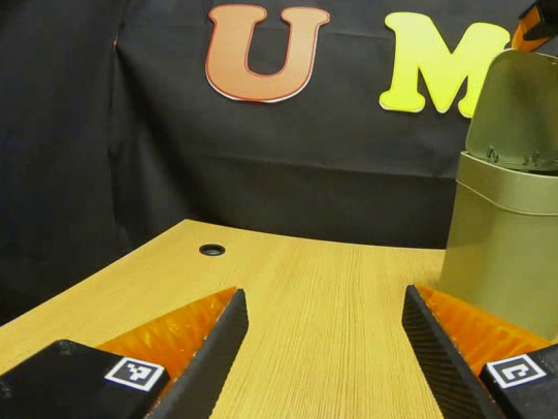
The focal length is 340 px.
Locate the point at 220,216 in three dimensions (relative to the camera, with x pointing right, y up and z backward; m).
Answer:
(-0.149, -0.022, -0.829)

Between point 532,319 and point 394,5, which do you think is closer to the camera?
point 532,319

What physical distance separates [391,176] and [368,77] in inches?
10.82

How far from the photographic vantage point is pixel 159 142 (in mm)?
802

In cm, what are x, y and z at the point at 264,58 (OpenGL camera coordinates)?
(-4.5, 40.6, -71.4)

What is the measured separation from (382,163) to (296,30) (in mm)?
426

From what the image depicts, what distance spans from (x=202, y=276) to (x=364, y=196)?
0.422 metres

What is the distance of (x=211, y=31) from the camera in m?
0.708

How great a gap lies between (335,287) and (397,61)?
1.960 ft

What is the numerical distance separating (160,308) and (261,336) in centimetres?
15.5

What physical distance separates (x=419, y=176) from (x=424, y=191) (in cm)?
4.2

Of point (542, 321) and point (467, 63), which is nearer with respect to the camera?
point (542, 321)

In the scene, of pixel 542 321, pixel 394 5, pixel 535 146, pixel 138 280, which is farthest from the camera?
pixel 394 5

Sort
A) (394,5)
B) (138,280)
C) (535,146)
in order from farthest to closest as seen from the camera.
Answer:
(394,5)
(138,280)
(535,146)

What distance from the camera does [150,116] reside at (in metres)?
0.780

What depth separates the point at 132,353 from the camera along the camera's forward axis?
94 mm

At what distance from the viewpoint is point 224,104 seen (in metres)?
0.745

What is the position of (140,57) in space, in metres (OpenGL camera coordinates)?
(-0.388, 0.435, -0.740)

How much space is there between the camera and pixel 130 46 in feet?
2.415

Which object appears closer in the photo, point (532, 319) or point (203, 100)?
point (532, 319)

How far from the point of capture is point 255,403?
29.7 centimetres

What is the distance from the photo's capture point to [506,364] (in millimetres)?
67

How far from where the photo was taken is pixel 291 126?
740mm
